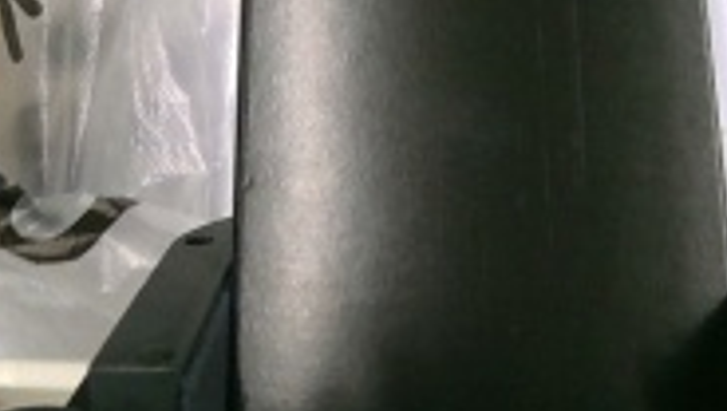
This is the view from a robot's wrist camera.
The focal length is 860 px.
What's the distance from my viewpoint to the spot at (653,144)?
Approx. 8.5 cm.
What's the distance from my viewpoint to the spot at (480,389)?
Approx. 8.0 cm.
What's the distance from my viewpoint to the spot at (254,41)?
Approx. 8.8 cm.
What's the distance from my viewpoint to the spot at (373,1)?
Approx. 8.9 cm.
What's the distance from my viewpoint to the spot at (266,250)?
Approx. 8.4 cm.
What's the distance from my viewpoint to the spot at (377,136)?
Approx. 8.6 cm.
